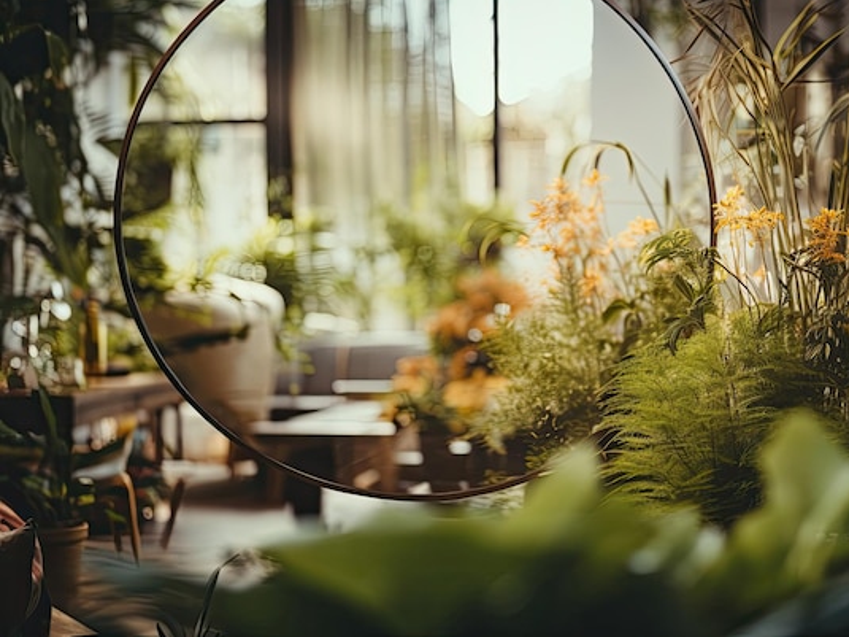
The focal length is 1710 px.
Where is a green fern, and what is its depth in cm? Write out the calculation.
Pixel: (700, 416)
Endpoints: (630, 498), (773, 331)
Apparent span = √((773 − 630)² + (498 − 331)²) = 220 px
Actual span ≈ 42.1 cm
Distance = focal length × actual span / apparent span = 1710 × 42.1 / 220 = 327.2 cm
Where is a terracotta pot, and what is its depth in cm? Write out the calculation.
Pixel: (62, 561)
Endpoints: (61, 606), (65, 526)
Apparent span = √((65 − 61)² + (606 − 526)²) = 80 px
Actual span ≈ 20.8 cm
Distance = focal length × actual span / apparent span = 1710 × 20.8 / 80 = 444.6 cm
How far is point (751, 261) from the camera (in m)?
3.667
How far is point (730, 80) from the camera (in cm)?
378.6
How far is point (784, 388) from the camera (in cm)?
338.2
